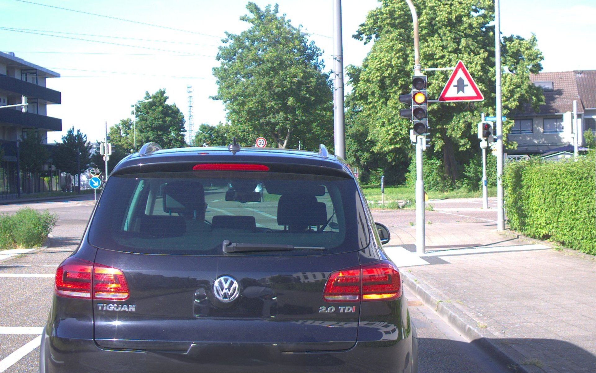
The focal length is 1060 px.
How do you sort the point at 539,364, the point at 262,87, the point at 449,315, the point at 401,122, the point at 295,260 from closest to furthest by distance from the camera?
the point at 295,260 → the point at 539,364 → the point at 449,315 → the point at 401,122 → the point at 262,87

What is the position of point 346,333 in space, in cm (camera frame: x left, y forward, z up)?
(-22, 475, -67)

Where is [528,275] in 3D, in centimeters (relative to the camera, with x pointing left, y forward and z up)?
(-322, 1469, -127)

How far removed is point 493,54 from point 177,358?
152 ft

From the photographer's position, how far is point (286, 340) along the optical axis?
4675mm

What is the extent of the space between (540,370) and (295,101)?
62202 millimetres

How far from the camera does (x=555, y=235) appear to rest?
67.8 feet

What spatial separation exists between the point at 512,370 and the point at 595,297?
3.98 m

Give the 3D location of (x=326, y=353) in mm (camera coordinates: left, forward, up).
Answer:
(-132, 4680, -747)

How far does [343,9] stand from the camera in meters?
51.6

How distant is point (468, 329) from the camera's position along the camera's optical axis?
10.4 metres

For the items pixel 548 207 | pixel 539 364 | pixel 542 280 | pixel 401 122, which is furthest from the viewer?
pixel 401 122

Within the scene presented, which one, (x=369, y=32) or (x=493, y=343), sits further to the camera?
(x=369, y=32)

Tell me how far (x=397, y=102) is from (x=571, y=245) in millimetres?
32139

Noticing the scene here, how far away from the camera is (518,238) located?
21988mm

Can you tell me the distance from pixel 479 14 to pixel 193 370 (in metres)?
46.4

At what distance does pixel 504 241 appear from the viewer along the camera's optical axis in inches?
852

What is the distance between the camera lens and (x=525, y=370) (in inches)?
311

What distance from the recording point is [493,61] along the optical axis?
1882 inches

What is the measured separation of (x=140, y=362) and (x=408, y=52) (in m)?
45.9

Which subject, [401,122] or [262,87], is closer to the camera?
[401,122]

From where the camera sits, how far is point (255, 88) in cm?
7009

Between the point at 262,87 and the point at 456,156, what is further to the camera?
the point at 262,87
